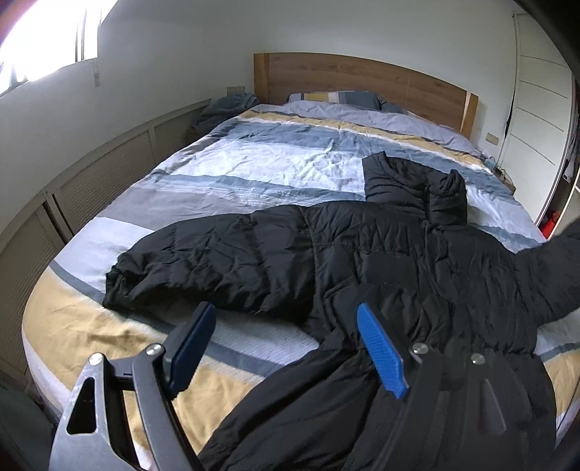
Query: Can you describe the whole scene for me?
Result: A black jacket is spread out across a bed with striped bedding in a bedroom with pale walls. The bed has a wooden headboard, and there is a bright window at the upper left. Dark gripper fingers with blue inner surfaces reach in from the bottom of the view.
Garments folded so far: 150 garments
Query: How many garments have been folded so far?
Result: 150 garments
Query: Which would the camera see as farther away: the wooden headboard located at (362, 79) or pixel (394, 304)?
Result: The wooden headboard located at (362, 79).
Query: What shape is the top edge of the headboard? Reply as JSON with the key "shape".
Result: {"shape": "curved"}
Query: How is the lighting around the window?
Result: The window is very bright and washed out.
